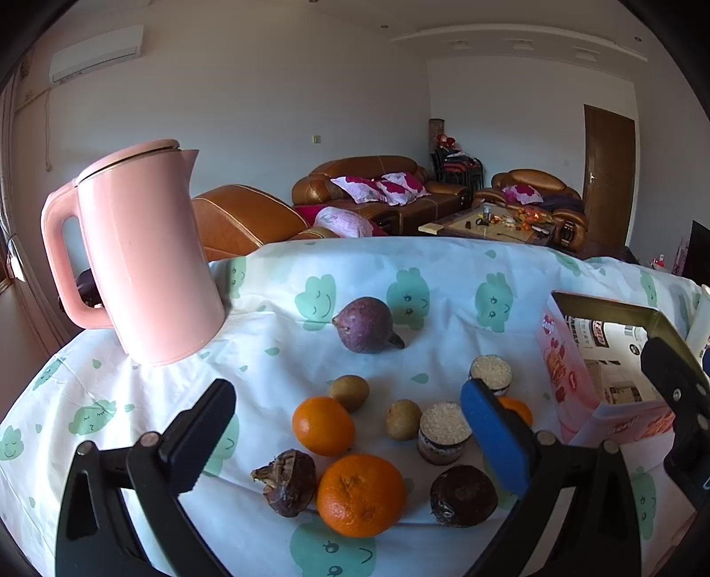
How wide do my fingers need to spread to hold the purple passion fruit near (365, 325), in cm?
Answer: 4.6
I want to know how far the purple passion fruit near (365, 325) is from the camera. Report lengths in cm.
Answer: 21.2
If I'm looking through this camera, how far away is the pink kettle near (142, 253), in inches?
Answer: 7.4
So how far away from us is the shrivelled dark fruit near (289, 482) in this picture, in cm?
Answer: 10.9
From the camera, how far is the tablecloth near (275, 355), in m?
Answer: 0.231
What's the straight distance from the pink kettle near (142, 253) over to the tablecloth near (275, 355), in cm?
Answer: 15.5
